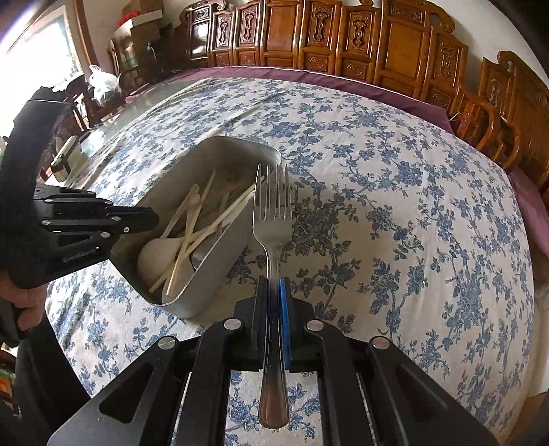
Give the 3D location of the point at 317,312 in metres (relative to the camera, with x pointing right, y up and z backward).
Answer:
(0.041, -0.076, -0.185)

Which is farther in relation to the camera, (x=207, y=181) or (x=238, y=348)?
(x=207, y=181)

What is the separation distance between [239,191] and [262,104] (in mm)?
281

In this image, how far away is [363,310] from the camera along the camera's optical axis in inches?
7.14

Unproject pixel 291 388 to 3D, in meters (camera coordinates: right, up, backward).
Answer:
(0.016, -0.137, -0.147)

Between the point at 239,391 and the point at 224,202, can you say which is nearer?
the point at 239,391

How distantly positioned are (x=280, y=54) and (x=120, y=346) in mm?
1437

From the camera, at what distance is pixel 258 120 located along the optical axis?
0.376 m

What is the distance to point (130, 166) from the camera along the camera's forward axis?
1.103 ft

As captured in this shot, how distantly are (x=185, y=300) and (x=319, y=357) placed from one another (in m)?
0.125

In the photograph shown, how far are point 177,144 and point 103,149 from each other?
0.962 feet

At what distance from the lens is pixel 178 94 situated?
0.537m

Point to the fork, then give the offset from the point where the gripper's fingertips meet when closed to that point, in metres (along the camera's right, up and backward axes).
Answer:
(272, 212), offset (-0.001, 0.050, -0.017)

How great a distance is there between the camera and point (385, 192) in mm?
259

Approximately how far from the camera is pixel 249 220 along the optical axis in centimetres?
20.7

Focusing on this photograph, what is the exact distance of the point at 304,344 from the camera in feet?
0.238

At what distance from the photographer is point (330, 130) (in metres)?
0.344

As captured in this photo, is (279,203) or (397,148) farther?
(397,148)
